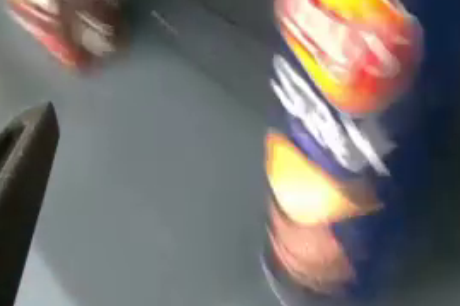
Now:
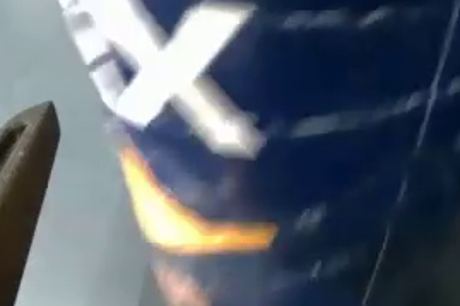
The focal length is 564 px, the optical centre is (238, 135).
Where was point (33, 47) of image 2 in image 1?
out of view
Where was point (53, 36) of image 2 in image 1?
out of view
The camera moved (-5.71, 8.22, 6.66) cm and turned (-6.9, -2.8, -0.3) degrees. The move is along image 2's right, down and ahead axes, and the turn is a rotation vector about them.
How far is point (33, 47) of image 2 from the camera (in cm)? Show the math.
Match in image 1: out of view, so can't triangulate
Depth by eye: about 25.7 cm
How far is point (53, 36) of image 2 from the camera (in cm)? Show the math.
Match in image 1: out of view, so can't triangulate
Depth by eye: about 26.0 cm
